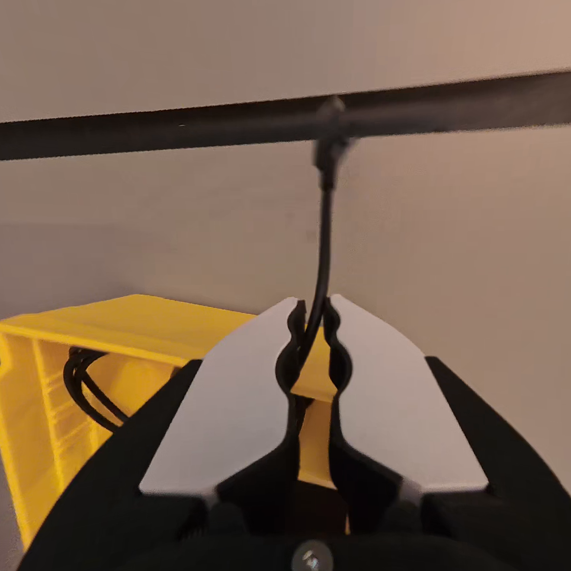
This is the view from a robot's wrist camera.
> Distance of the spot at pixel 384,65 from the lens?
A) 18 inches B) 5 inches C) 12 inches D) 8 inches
D
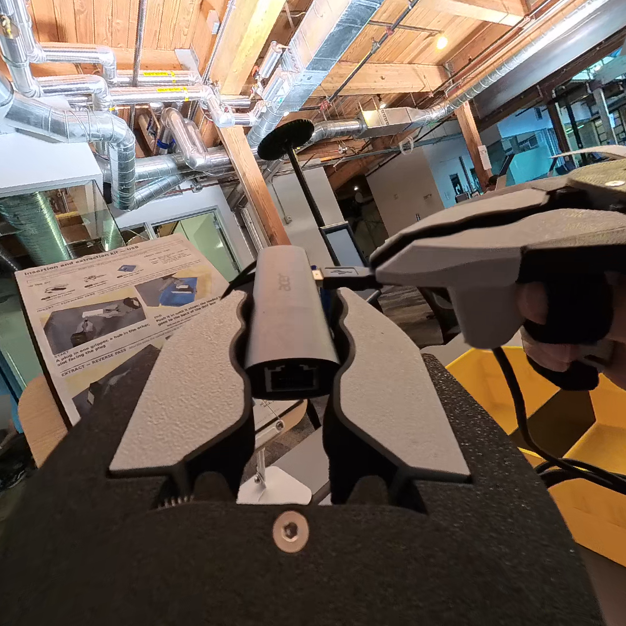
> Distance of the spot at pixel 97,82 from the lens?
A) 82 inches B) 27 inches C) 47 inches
A
